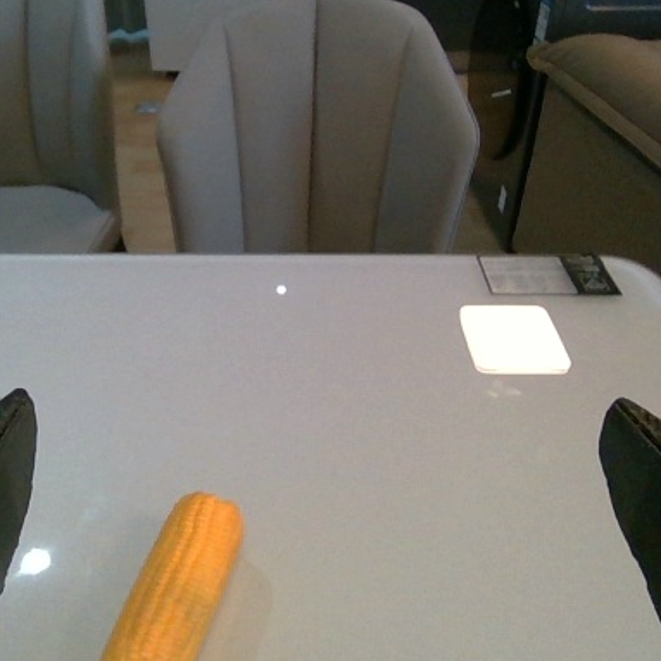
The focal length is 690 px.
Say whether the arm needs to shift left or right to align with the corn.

left

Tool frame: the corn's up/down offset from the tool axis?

down 0.278 m

